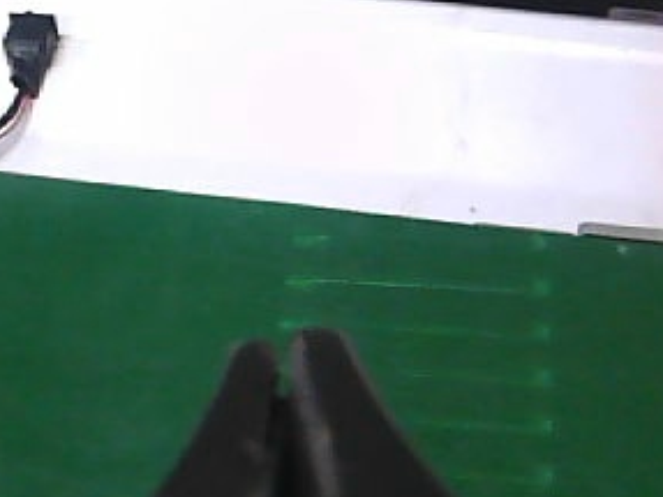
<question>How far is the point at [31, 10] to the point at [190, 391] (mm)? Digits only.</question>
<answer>257</answer>
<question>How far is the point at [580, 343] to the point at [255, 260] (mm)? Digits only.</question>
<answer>100</answer>
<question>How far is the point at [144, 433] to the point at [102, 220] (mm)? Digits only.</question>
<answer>74</answer>
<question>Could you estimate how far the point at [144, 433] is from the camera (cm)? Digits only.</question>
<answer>32.4</answer>
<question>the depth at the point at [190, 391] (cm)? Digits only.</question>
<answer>33.1</answer>
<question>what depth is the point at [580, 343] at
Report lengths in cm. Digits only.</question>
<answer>34.4</answer>
